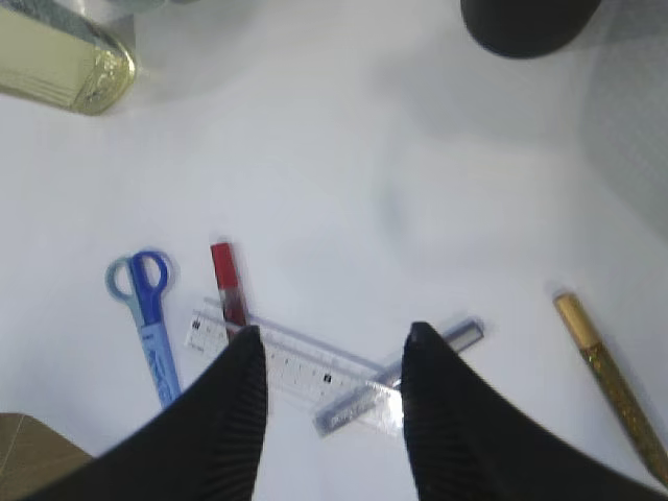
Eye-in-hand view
I need to know: is pixel <422, 313> nearer the camera than pixel <118, 244> is? Write 1 for yes and 0 for no.
1
what depth is pixel <276, 313> at
Use cm. No need to be exact. Tell me briefly.
Estimated at 36 cm.
Depth of pixel <454, 242> from the viewer in cm? No need to be exact. Tell me briefly.
About 33 cm from the camera.
Is it more than 52 cm from the camera to pixel <53, 327>? Write 1 for yes and 0 for no.
0
Which is farther away in this picture, pixel <259, 412> or pixel <118, 31>? Tell me briefly.
Pixel <118, 31>, by depth.
